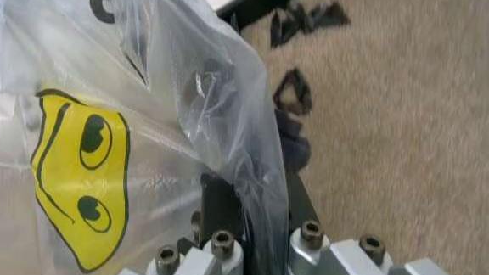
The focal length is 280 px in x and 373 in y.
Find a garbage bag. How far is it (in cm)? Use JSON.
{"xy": [87, 123], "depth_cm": 15.1}
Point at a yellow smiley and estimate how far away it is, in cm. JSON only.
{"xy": [80, 157], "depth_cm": 15.4}
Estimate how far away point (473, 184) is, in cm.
30.6
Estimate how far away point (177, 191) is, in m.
0.14
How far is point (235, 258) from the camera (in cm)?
8.5
